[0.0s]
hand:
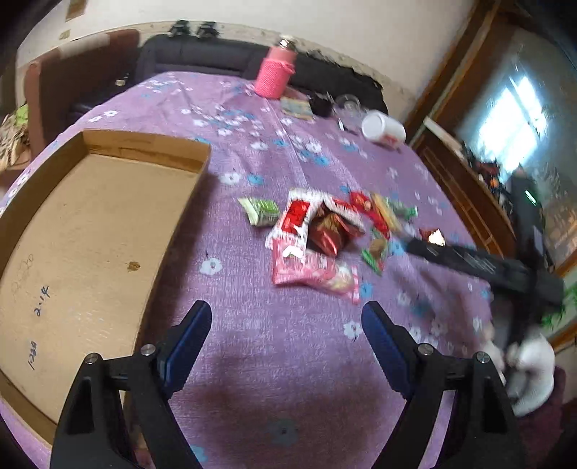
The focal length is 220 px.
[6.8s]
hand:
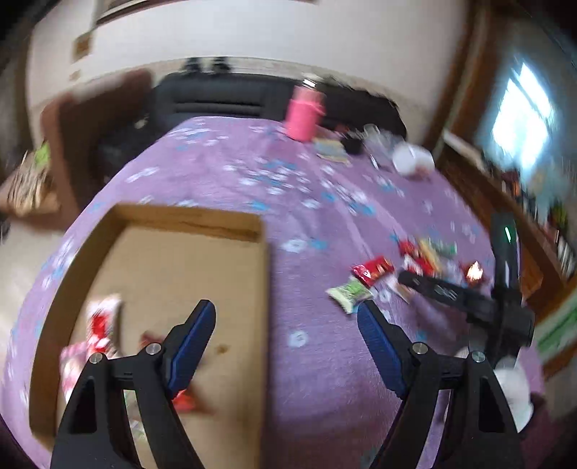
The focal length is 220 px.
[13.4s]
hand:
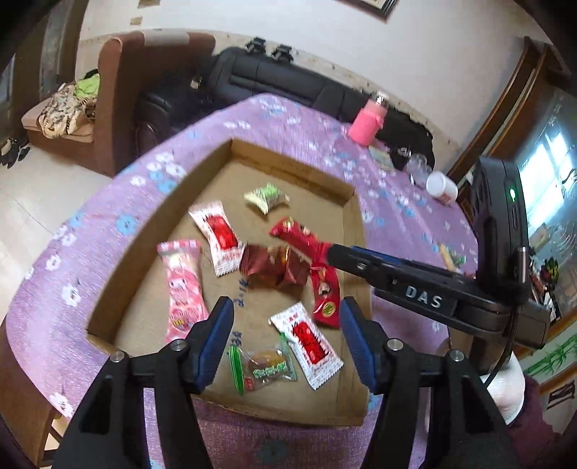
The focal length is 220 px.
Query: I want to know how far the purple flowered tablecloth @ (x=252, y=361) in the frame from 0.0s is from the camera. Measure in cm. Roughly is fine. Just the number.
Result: 15
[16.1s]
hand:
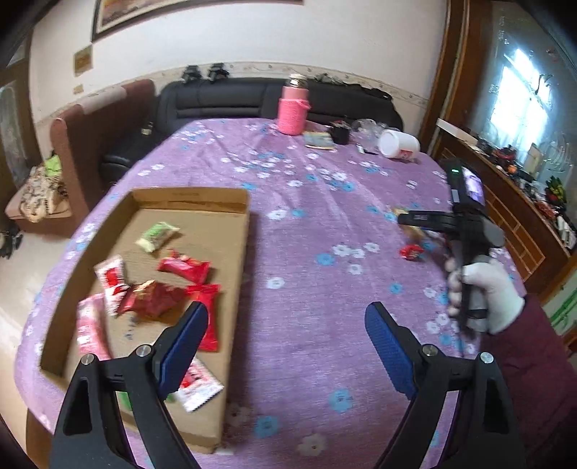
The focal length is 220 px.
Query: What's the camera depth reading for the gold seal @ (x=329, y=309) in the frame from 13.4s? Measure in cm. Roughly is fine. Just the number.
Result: 20
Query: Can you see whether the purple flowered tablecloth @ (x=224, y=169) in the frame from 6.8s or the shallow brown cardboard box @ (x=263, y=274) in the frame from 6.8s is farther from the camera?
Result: purple flowered tablecloth
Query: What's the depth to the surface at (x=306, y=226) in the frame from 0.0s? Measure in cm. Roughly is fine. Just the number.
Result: 21
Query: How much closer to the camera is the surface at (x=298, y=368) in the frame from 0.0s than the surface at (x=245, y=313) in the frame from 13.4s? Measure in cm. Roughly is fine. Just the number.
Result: 3
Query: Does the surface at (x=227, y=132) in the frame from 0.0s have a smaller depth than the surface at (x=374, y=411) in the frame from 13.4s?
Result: No
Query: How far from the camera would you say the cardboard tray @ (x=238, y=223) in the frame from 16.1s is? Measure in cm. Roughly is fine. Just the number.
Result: 31
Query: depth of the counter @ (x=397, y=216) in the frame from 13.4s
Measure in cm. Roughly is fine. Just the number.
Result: 41
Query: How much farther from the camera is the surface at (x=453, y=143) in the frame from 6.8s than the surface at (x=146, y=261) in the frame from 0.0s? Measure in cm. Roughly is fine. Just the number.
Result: 85
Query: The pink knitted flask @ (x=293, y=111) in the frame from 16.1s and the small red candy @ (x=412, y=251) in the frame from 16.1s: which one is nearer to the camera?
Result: small red candy
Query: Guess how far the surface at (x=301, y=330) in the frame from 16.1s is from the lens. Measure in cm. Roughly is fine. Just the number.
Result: 21
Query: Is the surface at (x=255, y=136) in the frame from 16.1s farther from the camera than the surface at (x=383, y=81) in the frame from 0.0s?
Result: No
